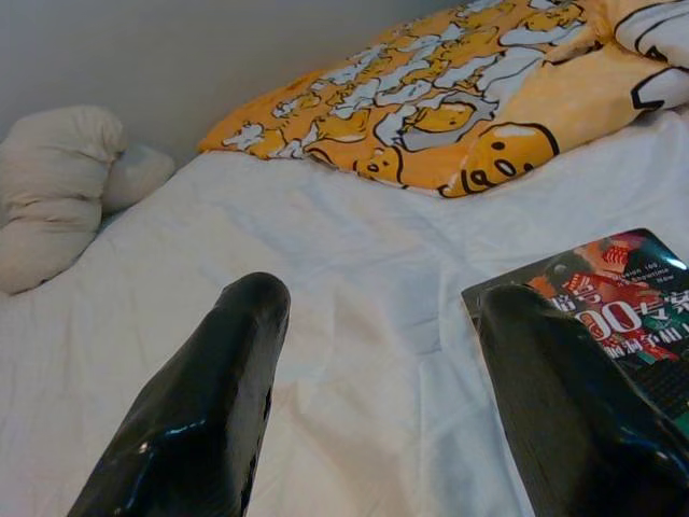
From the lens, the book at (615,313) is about 0.275 m away.
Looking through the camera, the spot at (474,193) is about 0.457 m away.
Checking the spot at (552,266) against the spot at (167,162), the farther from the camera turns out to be the spot at (167,162).
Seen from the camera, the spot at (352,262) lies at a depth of 0.448 m.
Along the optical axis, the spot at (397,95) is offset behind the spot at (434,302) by 0.424 m.
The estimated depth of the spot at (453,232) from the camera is 0.417 m.
